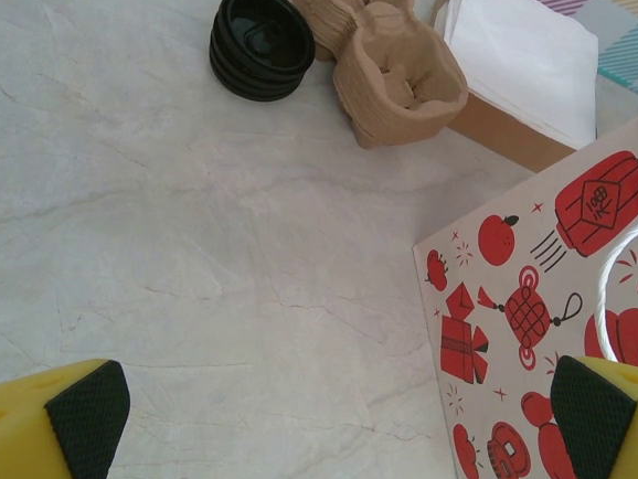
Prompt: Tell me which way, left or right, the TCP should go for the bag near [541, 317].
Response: right

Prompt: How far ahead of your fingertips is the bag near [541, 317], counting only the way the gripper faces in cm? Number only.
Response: 14.3

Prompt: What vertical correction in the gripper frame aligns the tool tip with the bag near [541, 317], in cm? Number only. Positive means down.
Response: 9.9

